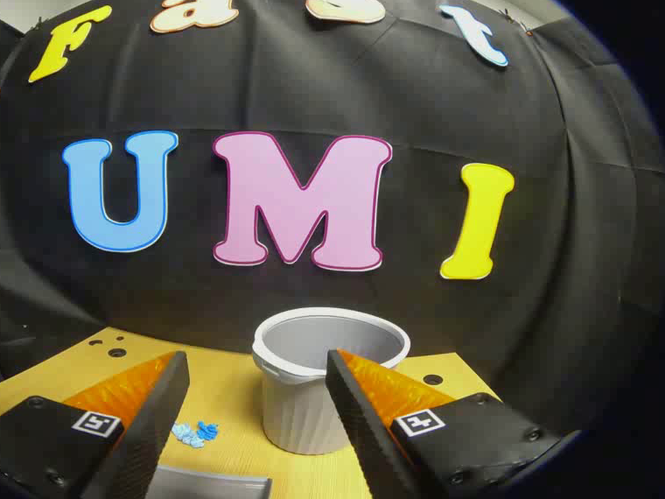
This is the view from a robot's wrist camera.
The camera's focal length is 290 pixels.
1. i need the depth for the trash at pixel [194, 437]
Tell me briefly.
The estimated depth of the trash at pixel [194, 437] from the camera is 35.0 centimetres.
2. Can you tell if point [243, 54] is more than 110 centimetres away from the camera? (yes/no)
no
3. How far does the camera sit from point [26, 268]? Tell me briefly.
The z-distance from the camera to point [26, 268] is 45.5 centimetres.
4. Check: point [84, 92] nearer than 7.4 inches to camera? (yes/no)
no
